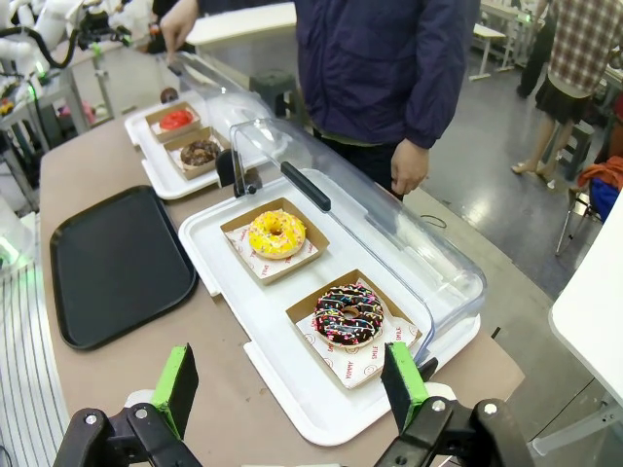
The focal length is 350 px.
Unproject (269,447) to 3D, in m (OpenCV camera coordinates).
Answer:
(-0.052, 0.249, 0.373)

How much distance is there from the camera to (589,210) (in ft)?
5.416

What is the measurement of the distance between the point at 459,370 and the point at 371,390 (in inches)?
5.18

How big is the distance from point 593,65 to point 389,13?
150.4cm

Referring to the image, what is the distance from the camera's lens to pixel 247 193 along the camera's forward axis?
2.066ft

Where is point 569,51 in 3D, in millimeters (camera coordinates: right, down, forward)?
(1298, -954, 1239)

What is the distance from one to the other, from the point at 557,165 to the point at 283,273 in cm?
242.3

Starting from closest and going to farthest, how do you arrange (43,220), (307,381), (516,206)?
(307,381) < (43,220) < (516,206)

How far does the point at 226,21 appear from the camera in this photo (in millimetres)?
1331

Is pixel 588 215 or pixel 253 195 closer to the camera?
pixel 253 195

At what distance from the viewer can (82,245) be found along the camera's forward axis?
59.8 cm

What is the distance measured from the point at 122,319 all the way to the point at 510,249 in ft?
5.614

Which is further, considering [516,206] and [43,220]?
[516,206]

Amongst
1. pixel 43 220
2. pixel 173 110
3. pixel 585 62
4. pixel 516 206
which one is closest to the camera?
pixel 43 220

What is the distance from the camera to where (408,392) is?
0.319 ft

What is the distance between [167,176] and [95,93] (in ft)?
7.460

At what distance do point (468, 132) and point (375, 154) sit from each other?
6.421 feet

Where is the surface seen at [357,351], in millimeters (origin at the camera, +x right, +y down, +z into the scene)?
(61, 148, 450)

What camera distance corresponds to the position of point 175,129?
820 mm

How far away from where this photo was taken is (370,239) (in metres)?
0.381

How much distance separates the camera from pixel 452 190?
190.5 centimetres

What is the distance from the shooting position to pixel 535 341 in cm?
123.7
